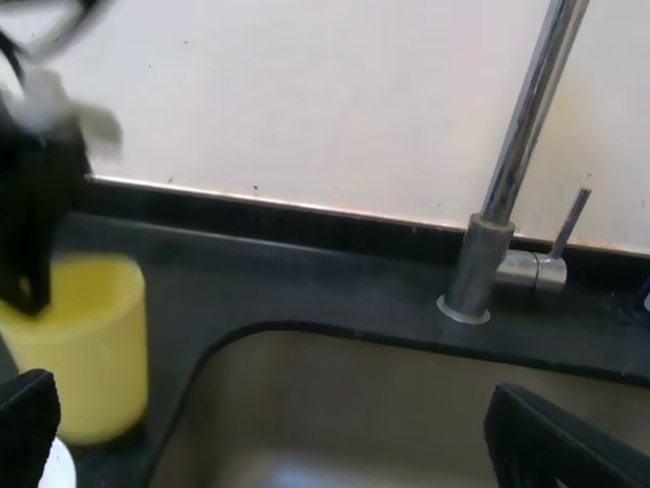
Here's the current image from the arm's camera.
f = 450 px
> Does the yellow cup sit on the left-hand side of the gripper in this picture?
Yes
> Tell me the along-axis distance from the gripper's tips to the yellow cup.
92mm
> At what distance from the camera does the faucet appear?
377mm
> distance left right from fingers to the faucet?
Right by 175mm
